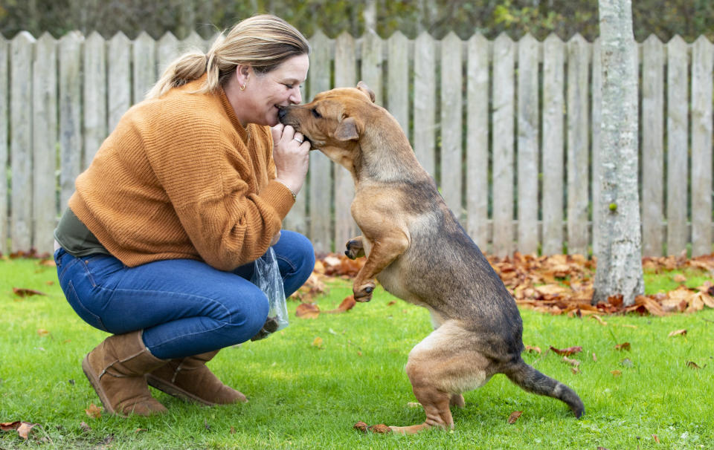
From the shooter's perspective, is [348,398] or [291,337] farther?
[291,337]

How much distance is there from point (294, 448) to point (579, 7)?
11.0 meters

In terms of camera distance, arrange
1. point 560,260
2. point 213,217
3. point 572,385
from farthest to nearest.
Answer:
1. point 560,260
2. point 572,385
3. point 213,217

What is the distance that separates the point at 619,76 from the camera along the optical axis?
18.9 ft

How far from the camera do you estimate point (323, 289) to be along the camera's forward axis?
6473 millimetres

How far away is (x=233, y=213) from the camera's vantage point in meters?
3.38

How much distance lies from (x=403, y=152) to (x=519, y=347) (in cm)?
119

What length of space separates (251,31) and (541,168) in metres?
5.45

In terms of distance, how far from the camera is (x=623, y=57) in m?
5.73

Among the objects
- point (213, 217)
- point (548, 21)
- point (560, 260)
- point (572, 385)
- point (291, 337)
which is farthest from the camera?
point (548, 21)

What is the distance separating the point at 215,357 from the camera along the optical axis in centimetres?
480

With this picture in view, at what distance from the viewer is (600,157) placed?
231 inches

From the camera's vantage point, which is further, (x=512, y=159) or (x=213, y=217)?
(x=512, y=159)

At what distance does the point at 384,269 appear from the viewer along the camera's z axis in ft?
12.4

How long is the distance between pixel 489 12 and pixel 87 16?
8877 millimetres

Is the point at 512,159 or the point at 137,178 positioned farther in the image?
the point at 512,159

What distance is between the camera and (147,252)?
358 centimetres

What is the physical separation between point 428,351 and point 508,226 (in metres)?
4.82

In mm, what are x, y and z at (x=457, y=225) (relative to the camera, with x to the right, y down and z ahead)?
(540, 2, 3812)

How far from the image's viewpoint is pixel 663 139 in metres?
8.09

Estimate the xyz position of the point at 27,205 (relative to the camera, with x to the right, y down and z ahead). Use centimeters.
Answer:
(-383, -23, 823)

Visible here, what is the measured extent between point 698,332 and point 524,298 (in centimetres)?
151

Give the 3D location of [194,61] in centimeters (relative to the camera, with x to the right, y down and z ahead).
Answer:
(-88, -89, 383)
